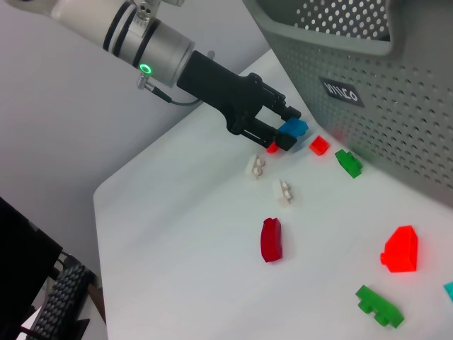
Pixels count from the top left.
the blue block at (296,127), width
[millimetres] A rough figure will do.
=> Roughly 26 mm.
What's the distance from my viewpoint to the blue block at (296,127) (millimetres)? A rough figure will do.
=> Roughly 506 mm.
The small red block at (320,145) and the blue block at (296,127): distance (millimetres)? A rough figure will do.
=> Roughly 44 mm.
